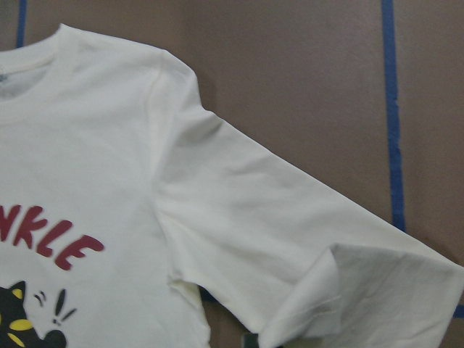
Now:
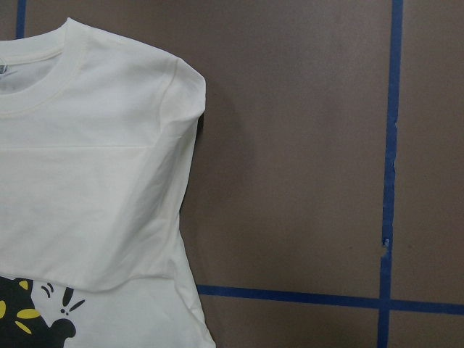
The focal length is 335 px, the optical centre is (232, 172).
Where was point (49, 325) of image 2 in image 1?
[41, 337]
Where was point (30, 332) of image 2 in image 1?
[22, 345]
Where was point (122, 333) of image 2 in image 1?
[113, 344]
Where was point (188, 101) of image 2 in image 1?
[176, 93]
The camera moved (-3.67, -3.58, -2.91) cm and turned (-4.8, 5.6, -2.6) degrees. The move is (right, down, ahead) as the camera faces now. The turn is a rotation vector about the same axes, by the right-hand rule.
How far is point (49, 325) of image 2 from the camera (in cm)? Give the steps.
Same point in image 1: (41, 337)
Lens distortion: small
Without the rotation = (41, 337) rotated by (4.8, -5.6, 2.6) degrees = (-4, 303)
Shift in x = -4 − 49 = -53 px
Pixels from centre = -4 − 232 = -236 px
Depth = (focal length × move right − pixels from centre × move ahead) / shift = (335 × (-3.67) − (-236) × (-2.91)) / (-53) = (-1229.45 − 686.76) / (-53) = -1916.21 / (-53) = 36.2 cm
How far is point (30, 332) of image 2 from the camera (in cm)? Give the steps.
Same point in image 1: (22, 345)
Lens distortion: small
Without the rotation = (22, 345) rotated by (4.8, -5.6, 2.6) degrees = (-25, 311)
Shift in x = -25 − 30 = -55 px
Pixels from centre = -25 − 232 = -257 px
Depth = (focal length × move right − pixels from centre × move ahead) / shift = (335 × (-3.67) − (-257) × (-2.91)) / (-55) = (-1229.45 − 747.87) / (-55) = -1977.32 / (-55) = 36.0 cm
